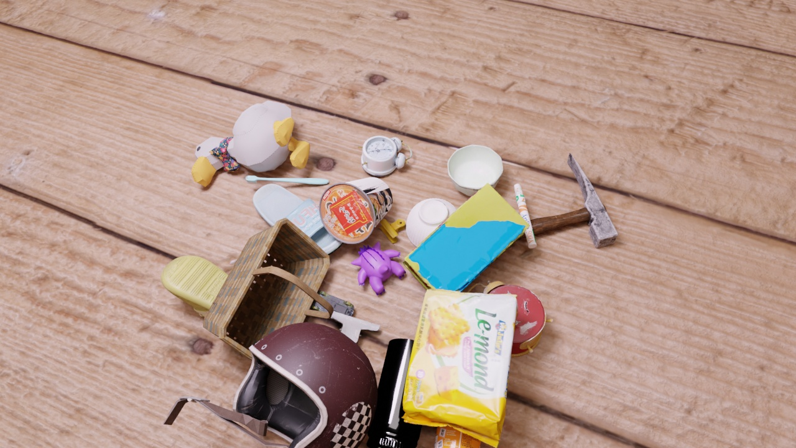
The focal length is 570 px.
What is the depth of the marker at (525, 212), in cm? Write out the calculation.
Edges: (516, 183), (533, 248)
Actual size across the view ≈ 13.4 cm
Apparent size = √((533 − 516)² + (248 − 183)²) = 67 px
Depth = focal length × actual size / apparent size = 570 × 13.4 / 67 = 114.0 cm
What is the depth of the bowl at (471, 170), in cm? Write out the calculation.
Edges: (447, 169), (503, 169)
Actual size across the view ≈ 11.9 cm
Apparent size = 503 − 447 = 56 px
Depth = focal length × actual size / apparent size = 570 × 11.9 / 56 = 121.1 cm
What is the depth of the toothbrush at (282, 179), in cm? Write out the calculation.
Edges: (245, 178), (329, 181)
Actual size across the view ≈ 18.5 cm
Apparent size = √((329 − 245)² + (181 − 178)²) = 84 px
Depth = focal length × actual size / apparent size = 570 × 18.5 / 84 = 125.5 cm
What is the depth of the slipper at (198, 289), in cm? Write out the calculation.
Edges: (168, 262), (215, 299)
Actual size across the view ≈ 11.6 cm
Apparent size = √((215 − 168)² + (299 − 262)²) = 60 px
Depth = focal length × actual size / apparent size = 570 × 11.6 / 60 = 110.2 cm
